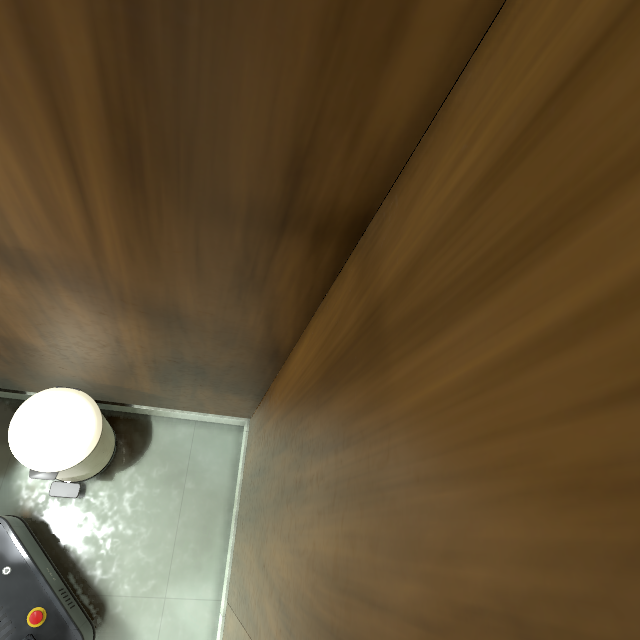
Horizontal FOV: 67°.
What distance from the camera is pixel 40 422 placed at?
54.65 inches

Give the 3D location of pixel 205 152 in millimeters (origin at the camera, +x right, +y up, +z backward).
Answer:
(-135, 198, -569)

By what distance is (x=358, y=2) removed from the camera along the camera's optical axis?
400 millimetres

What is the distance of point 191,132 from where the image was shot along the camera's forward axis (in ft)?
1.777

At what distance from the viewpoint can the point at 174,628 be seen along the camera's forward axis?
5.246 feet

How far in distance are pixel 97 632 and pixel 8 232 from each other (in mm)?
1404

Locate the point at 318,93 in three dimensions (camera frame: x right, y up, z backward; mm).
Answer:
(-2, 228, -484)

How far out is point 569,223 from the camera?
273mm

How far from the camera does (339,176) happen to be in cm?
59.1

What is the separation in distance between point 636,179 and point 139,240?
2.232ft

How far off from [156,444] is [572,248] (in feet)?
5.867

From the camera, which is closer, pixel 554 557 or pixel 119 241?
pixel 554 557

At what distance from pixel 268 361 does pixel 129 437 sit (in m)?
0.873

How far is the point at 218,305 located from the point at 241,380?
0.493 metres

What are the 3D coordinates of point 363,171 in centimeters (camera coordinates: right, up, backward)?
(5.3, 17.9, -58.1)

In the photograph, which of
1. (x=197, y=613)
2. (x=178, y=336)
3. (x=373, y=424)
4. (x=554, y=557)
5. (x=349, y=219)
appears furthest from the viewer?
(x=197, y=613)

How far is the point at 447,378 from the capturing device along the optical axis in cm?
38.2

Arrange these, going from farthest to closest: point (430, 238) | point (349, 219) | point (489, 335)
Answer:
point (349, 219) → point (430, 238) → point (489, 335)

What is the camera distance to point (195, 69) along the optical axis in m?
0.468

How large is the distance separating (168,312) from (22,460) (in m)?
0.765

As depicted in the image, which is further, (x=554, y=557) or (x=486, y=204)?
(x=486, y=204)

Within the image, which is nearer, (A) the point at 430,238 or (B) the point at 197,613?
(A) the point at 430,238

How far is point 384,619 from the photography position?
0.421 metres
